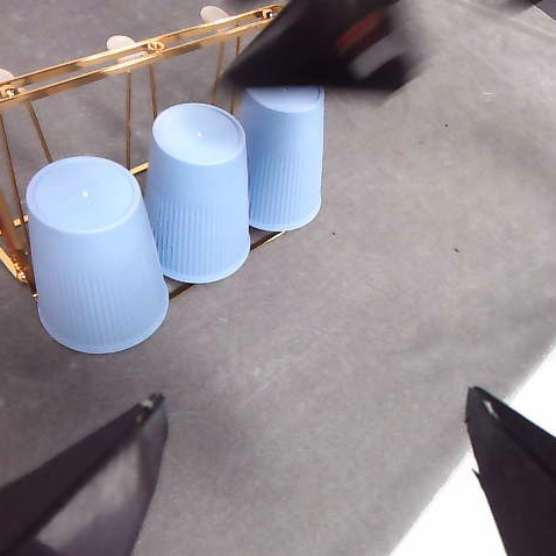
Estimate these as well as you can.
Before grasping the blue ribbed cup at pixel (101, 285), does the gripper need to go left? Yep.
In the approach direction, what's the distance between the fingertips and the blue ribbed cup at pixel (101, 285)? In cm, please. 17.6 cm.
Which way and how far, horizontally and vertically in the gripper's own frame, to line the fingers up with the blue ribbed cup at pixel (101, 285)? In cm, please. 12.4 cm left / 3.7 cm down.
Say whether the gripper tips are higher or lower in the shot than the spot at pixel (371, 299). Lower.
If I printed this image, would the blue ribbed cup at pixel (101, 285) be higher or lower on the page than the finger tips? Higher.
